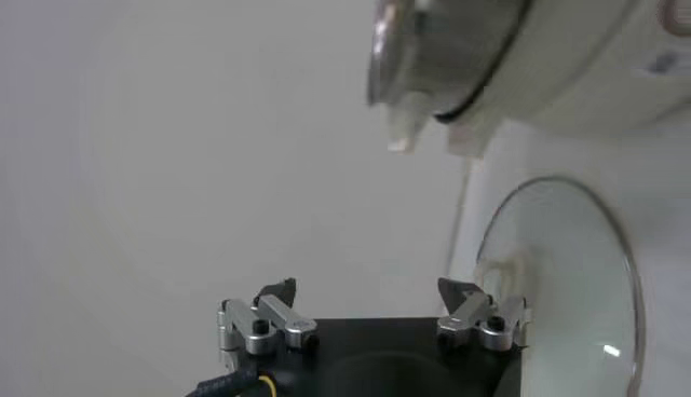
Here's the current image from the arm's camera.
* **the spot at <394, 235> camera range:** 0.653 meters.
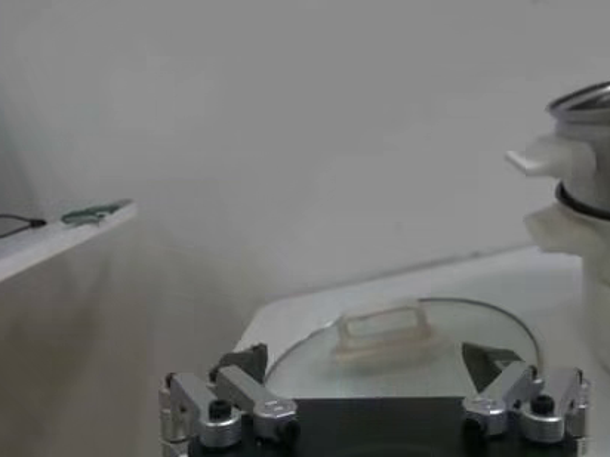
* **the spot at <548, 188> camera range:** 0.662 meters.
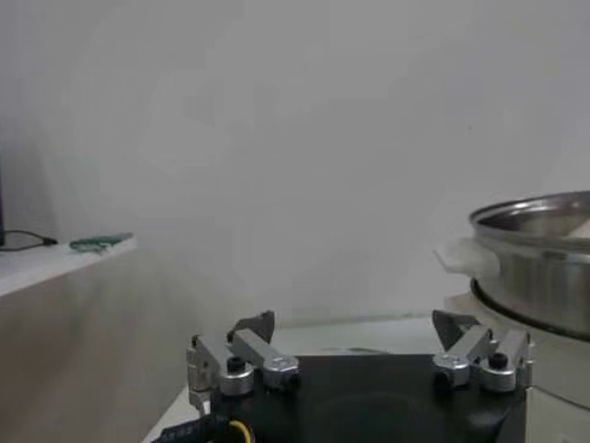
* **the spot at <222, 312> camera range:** 0.779 meters.
